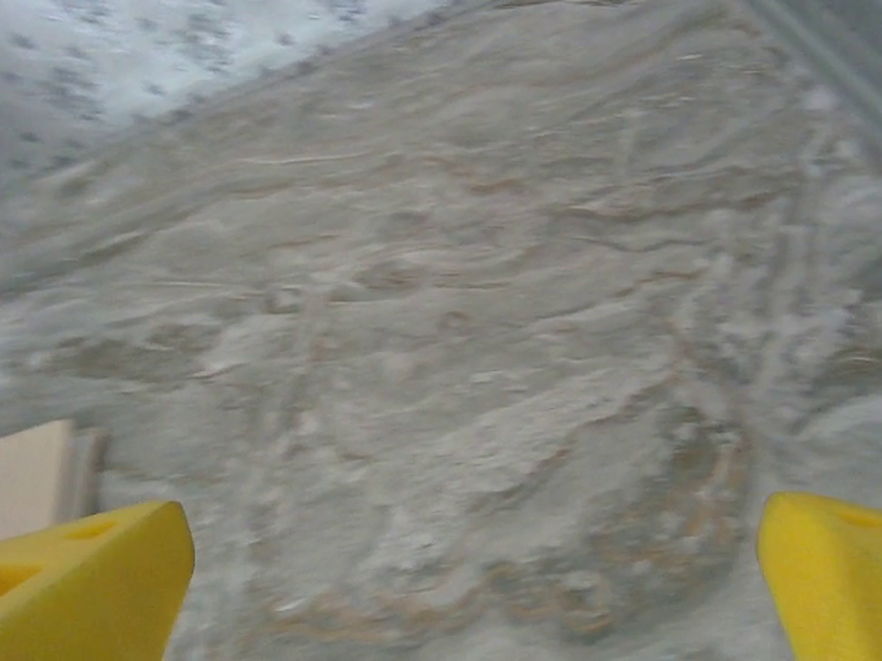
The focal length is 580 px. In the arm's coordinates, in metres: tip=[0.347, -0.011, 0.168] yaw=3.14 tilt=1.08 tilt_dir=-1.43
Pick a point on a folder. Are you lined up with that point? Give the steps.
Folder: pixel (31, 476)
Going straight down, the gripper lands at: (584, 629)
Error right in the image ≈ -0.279 m
Error up in the image ≈ 0.082 m
Image right, in the arm's axes = (cos(yaw), sin(yaw)) = (cos(3.14), sin(3.14)) = (-1.000, 0.002)
Image up, in the arm's axes = (-sin(yaw), cos(yaw)) = (-0.002, -1.000)
Move = error right * image right + error up * image up = -0.279 * (-1.000, 0.002) + 0.082 * (-0.002, -1.000) = (0.279, -0.083) m
New position = tip + move = (0.347, -0.011) + (0.279, -0.083) = (0.626, -0.094) m
Length of the move = sqrt(0.279^2 + (-0.083)^2) = 0.291 m
Lined up (within 0.02 m)? 0.291 >= 0.02, so no
